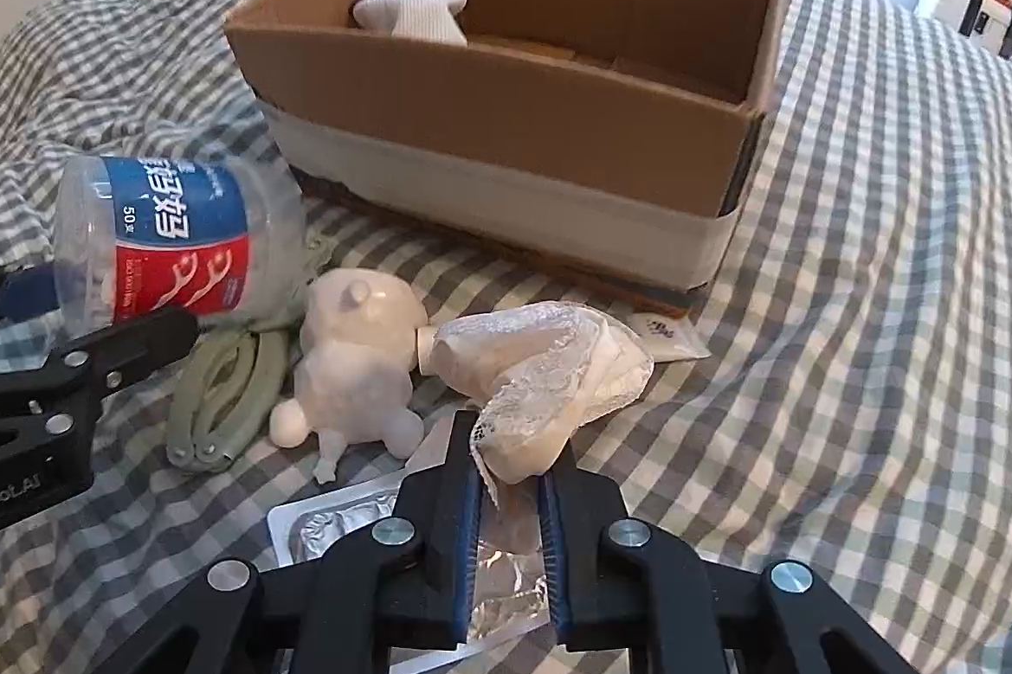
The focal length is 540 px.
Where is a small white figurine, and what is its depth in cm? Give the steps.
Location: (351, 383)
Edges: (345, 447), (352, 269)
Apparent span = sqrt((352 - 345)^2 + (447 - 269)^2) = 178 px
Real span ≈ 6.3 cm
Depth = focal length * real span / apparent span = 540 * 6.3 / 178 = 19.1 cm
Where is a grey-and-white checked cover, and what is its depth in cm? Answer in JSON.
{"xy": [948, 395], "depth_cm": 16.7}
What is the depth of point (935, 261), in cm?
20.7
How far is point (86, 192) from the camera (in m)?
0.119
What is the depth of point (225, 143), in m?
0.276
